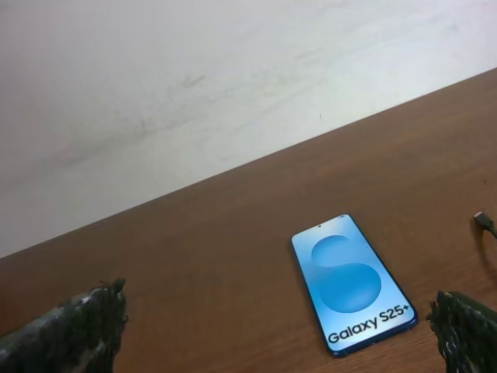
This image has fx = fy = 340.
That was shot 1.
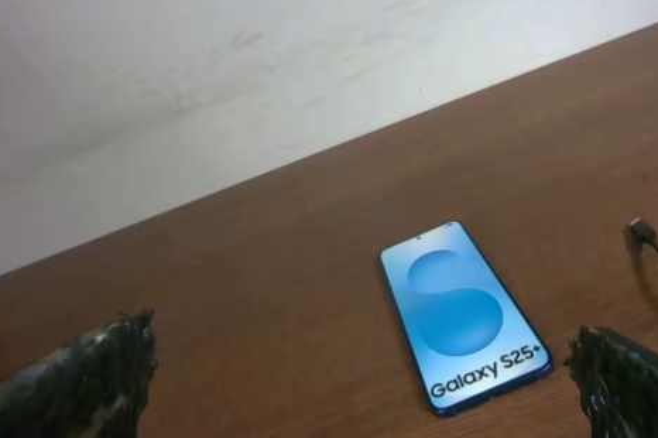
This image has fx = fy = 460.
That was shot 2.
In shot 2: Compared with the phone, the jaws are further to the left in the image.
